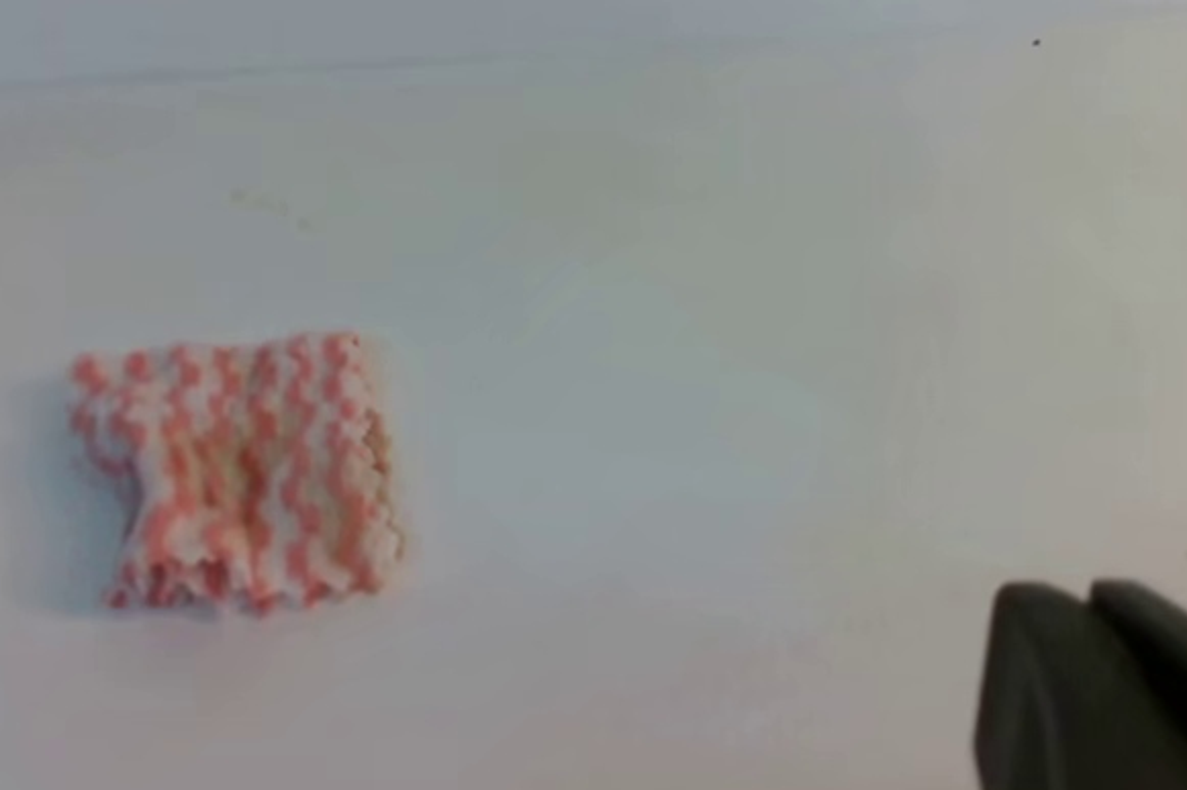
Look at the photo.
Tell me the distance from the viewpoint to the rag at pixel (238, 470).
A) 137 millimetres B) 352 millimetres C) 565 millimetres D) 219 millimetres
B
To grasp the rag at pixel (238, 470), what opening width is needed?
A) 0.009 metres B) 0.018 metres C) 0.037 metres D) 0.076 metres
D
